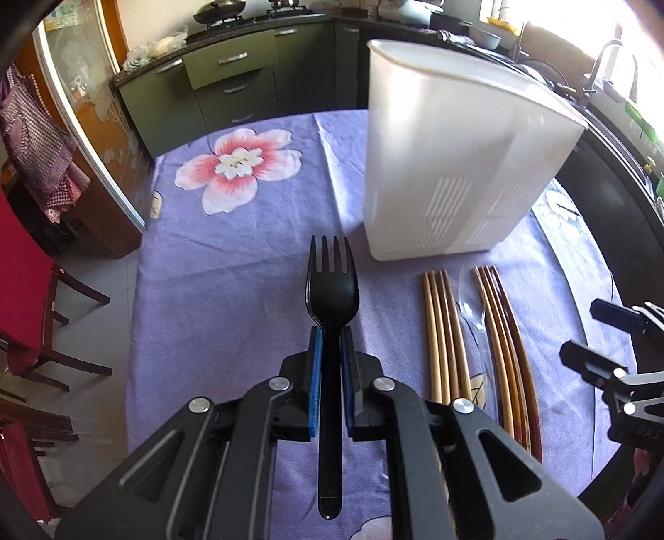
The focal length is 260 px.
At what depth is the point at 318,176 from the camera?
0.262 m

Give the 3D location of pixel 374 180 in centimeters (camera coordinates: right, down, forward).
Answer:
(2.8, -5.8, 15.3)

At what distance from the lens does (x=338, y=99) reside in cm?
143.1

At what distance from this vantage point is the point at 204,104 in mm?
1101

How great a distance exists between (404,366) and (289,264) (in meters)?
0.122

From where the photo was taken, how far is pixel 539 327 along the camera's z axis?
17.6 cm

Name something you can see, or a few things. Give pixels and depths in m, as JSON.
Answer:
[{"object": "black plastic fork", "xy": [332, 287], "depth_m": 0.122}]

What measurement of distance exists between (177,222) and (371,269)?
0.211m

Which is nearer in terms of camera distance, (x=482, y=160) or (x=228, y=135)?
(x=482, y=160)

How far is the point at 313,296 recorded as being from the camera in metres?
0.123

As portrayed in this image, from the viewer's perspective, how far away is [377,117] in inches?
4.60

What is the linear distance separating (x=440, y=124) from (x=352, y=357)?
0.348 ft

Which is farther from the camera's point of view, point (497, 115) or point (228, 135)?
point (228, 135)

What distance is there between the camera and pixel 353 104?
130.6 centimetres

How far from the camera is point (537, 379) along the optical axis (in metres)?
0.153

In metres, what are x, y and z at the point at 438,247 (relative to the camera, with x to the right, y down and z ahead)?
(0.089, -0.021, 0.196)

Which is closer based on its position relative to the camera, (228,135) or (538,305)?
(538,305)

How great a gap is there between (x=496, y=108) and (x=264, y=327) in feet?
0.661
